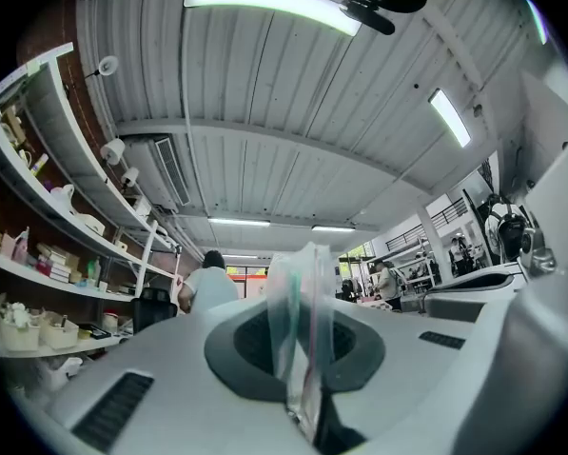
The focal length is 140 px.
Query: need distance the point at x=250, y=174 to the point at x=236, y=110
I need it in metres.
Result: roughly 1.003 m
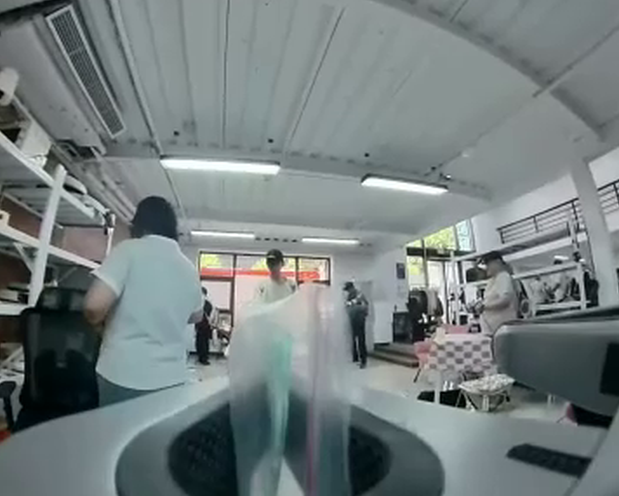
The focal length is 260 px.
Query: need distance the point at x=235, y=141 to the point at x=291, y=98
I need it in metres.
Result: roughly 0.865 m
